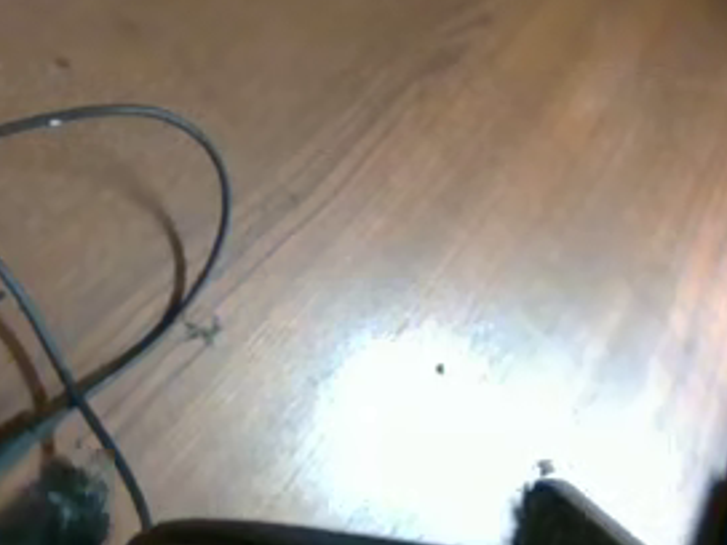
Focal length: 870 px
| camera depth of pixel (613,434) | 51.3 centimetres |
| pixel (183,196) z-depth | 37.6 centimetres |
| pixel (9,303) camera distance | 32.1 centimetres |
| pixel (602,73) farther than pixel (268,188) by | 19.1 centimetres |
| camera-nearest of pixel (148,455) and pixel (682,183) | pixel (148,455) |
